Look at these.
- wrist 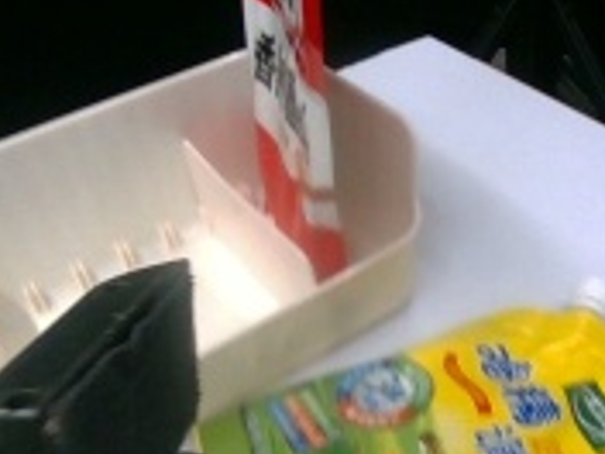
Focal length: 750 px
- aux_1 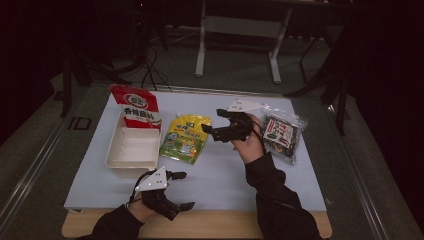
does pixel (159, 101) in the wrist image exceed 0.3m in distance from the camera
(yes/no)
Yes
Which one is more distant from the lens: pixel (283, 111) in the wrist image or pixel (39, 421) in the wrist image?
Pixel (283, 111) in the wrist image
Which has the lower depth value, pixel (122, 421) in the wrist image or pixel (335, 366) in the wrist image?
Pixel (122, 421) in the wrist image
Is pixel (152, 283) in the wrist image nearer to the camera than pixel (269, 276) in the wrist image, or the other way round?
Pixel (152, 283) in the wrist image
